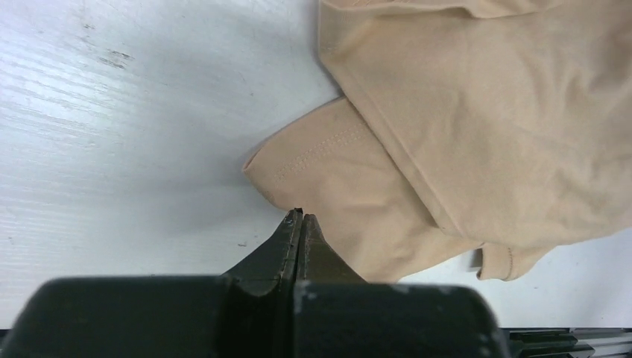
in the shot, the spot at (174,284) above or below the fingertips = below
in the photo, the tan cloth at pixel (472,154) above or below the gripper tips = above
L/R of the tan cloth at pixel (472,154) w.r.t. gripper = right
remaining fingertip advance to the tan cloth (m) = 0.04
